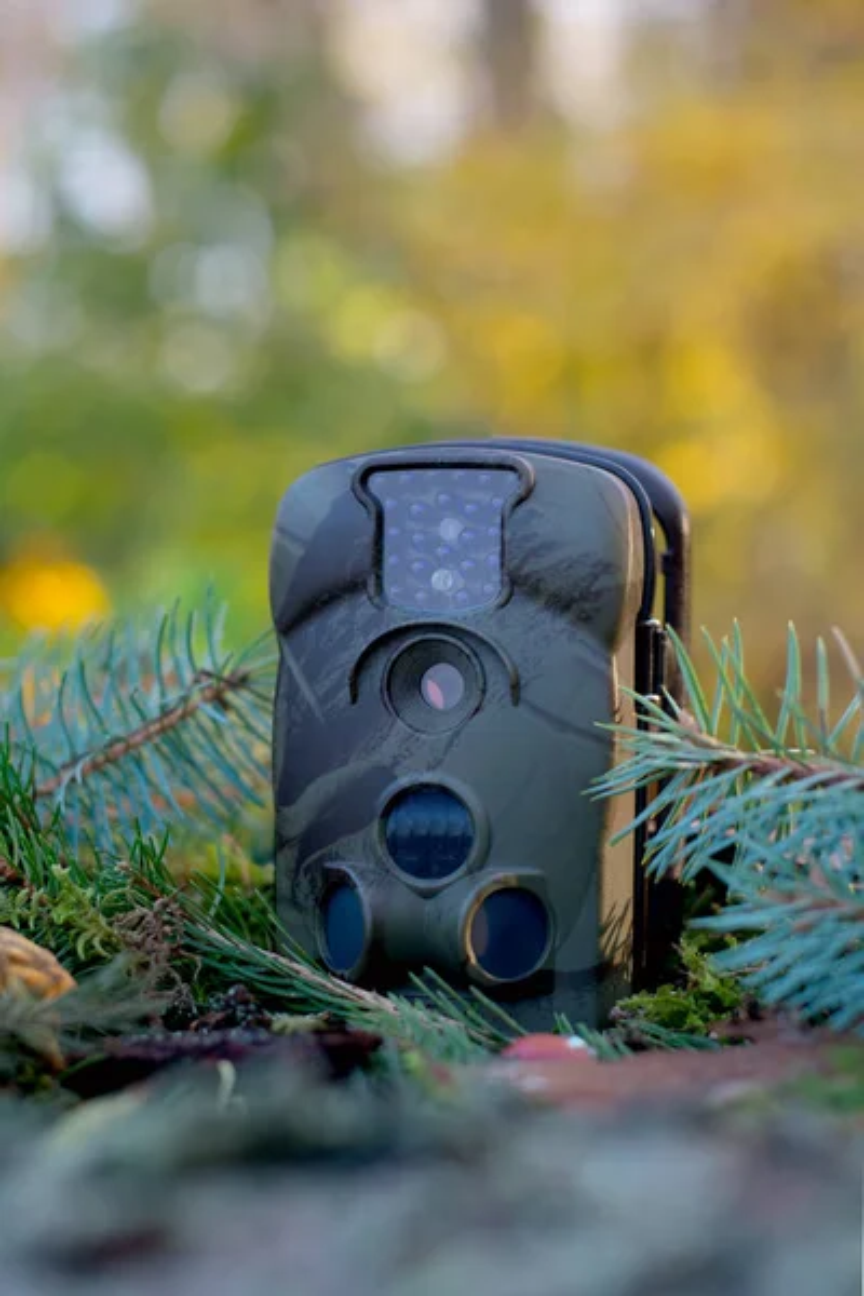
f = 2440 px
Determine the physical width of the trail camera. Report lengths in meters.

0.094

Tell me how wide the camera lens at [435, 683] is. Report lengths in meters.

0.024

